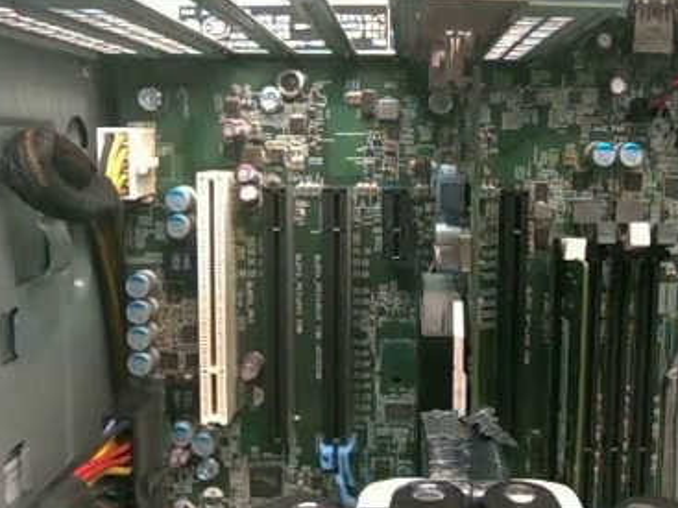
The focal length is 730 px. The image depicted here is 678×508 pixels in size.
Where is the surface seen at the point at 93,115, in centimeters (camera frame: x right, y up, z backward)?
(-8.3, 4.7, -25.5)

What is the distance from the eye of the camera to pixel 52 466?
23.6 cm

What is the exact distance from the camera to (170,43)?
0.215 m

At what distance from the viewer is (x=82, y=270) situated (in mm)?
253

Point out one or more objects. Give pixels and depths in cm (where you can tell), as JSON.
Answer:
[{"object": "motherboard", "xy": [392, 128], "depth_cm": 25.0}, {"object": "gpu", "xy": [457, 340]}]

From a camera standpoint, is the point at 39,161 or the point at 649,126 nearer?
the point at 39,161

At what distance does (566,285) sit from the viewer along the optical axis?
239 millimetres

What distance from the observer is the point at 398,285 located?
0.258 m

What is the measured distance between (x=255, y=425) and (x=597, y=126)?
16.1 centimetres

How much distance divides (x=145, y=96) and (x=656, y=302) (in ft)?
0.626

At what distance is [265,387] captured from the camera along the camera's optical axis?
0.265m

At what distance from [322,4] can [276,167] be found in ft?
0.357

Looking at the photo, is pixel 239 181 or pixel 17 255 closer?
pixel 17 255

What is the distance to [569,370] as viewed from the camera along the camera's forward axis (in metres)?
0.245

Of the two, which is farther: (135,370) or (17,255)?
(135,370)

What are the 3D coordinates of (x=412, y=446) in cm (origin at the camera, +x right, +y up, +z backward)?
(2.7, -6.9, -26.7)

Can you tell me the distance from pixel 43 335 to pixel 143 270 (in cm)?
4.4

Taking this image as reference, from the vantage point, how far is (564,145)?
0.245m
